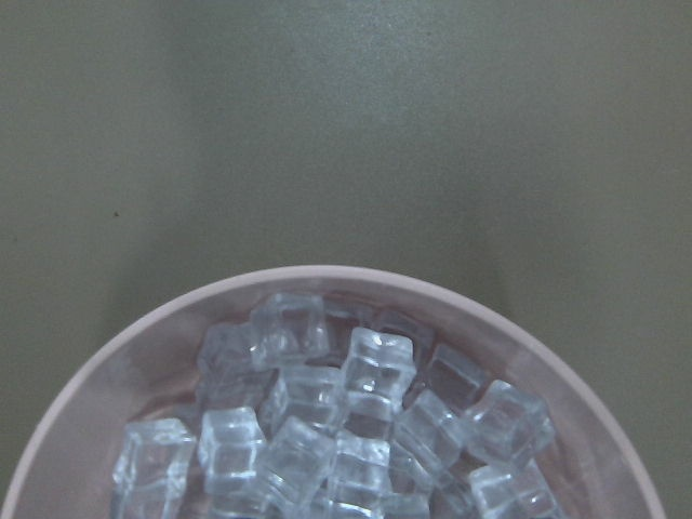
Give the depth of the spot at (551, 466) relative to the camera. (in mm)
Approx. 179 mm.
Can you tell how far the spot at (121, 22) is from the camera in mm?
Approx. 254 mm.
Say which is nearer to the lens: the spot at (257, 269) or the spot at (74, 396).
The spot at (74, 396).
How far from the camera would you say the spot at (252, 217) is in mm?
Approx. 248 mm.
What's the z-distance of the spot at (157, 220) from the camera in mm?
Approx. 251 mm.
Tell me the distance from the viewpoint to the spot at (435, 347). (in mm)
Approx. 198 mm.
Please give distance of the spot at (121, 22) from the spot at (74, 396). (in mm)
Approx. 195 mm.
